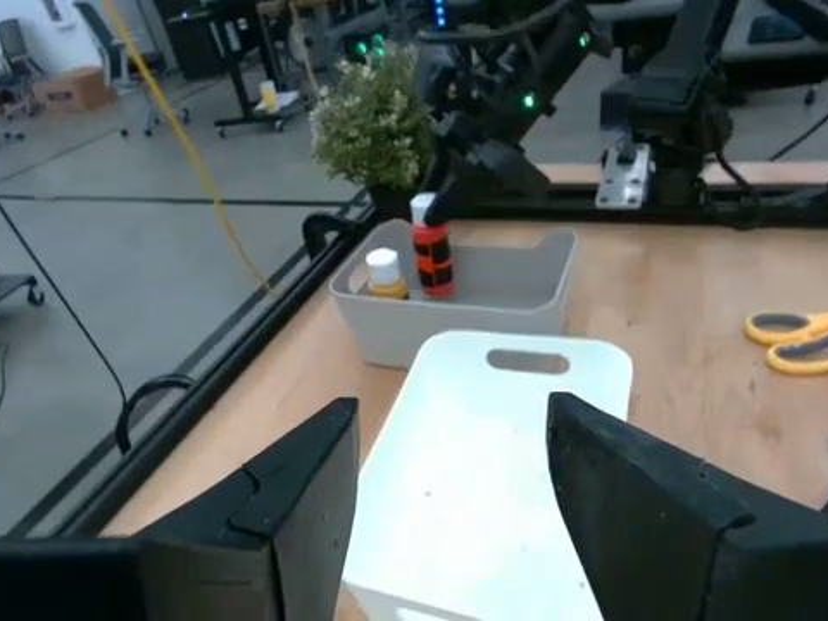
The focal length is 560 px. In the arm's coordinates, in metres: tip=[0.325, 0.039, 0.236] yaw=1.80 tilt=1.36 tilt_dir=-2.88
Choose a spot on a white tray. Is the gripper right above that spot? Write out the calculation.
White tray: pixel (459, 552)
Going straight down, the gripper lands: below the image
Error right in the image ≈ -0.004 m
Error up in the image ≈ 0.131 m
Image right, in the arm's axes = (cos(yaw), sin(yaw)) = (cos(1.80), sin(1.80)) = (-0.227, 0.974)
Image up, in the arm's axes = (-sin(yaw), cos(yaw)) = (-0.974, -0.227)
Move = error right × image right + error up × image up = -0.004 × (-0.227, 0.974) + 0.131 × (-0.974, -0.227) = (-0.127, -0.034) m
New position = tip + move = (0.325, 0.039) + (-0.127, -0.034) = (0.198, 0.005) m
Distance to move = √((-0.127)² + (-0.034)²) = 0.131 m
Lined up (within 0.02 m)? 0.131 ≥ 0.02, so no
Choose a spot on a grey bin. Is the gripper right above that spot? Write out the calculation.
Grey bin: pixel (514, 283)
Going straight down, the gripper lands: below the image
Error right in the image ≈ 0.076 m
Error up in the image ≈ 0.395 m
Image right, in the arm's axes = (cos(yaw), sin(yaw)) = (cos(1.80), sin(1.80)) = (-0.227, 0.974)
Image up, in the arm's axes = (-sin(yaw), cos(yaw)) = (-0.974, -0.227)
Move = error right × image right + error up × image up = 0.076 × (-0.227, 0.974) + 0.395 × (-0.974, -0.227) = (-0.402, -0.016) m
New position = tip + move = (0.325, 0.039) + (-0.402, -0.016) = (-0.077, 0.023) m
Distance to move = √((-0.402)² + (-0.016)²) = 0.402 m
Lined up (within 0.02 m)? 0.402 ≥ 0.02, so no
